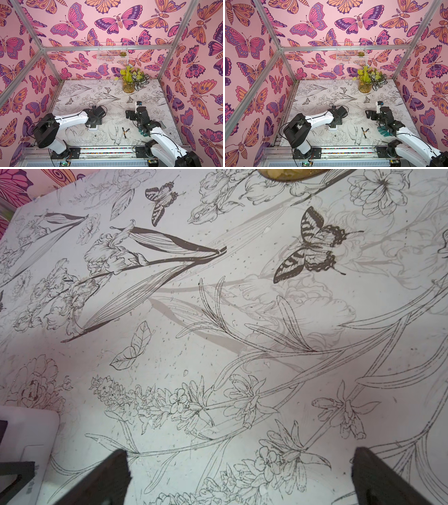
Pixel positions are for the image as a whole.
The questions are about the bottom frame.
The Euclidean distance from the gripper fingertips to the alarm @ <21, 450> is 28.2 cm.
